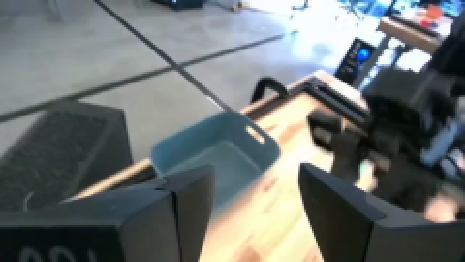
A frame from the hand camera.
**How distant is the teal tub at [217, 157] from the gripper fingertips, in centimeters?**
around 37.5 centimeters

